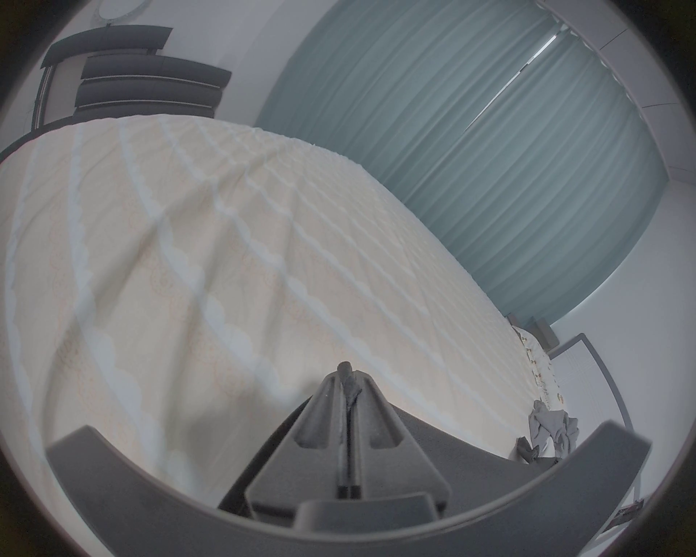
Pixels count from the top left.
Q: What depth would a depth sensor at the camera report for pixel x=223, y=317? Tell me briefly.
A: About 5 in from the camera.
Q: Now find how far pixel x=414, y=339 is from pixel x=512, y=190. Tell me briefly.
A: Close to 55 in.
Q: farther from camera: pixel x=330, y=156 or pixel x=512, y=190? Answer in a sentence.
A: It would be pixel x=512, y=190.
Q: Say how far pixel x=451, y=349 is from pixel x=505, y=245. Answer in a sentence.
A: It comes to 51 in.
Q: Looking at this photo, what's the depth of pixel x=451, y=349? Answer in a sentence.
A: It's 11 in away.
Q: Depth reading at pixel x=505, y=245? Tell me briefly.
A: Depth: 43 in.
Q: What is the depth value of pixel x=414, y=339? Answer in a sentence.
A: The depth is 9 in.
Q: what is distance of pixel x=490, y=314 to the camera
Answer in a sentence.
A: The depth is 28 in.
